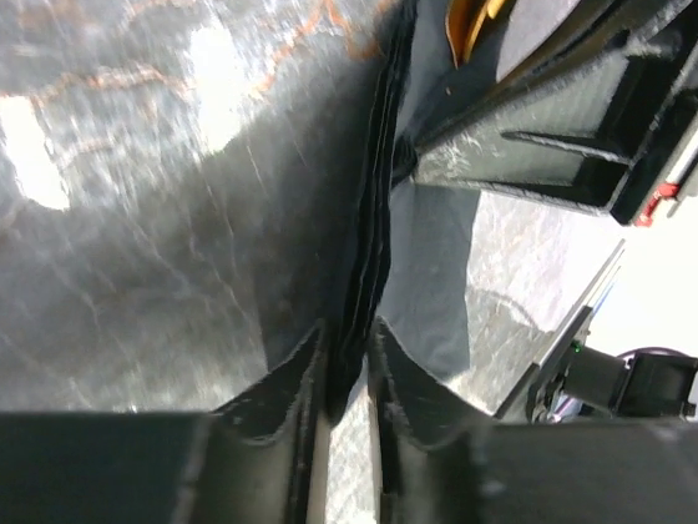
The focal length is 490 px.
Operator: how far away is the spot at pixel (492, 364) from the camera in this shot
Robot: about 37.4 cm
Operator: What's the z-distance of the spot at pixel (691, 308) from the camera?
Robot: about 74.0 cm
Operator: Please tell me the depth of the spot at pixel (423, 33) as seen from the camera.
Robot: about 17.9 cm
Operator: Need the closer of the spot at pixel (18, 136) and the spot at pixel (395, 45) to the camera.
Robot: the spot at pixel (18, 136)
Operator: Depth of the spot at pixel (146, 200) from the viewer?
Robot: about 11.5 cm
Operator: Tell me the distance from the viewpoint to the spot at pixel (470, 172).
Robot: about 19.1 cm
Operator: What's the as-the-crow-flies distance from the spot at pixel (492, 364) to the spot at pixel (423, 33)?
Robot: about 26.8 cm
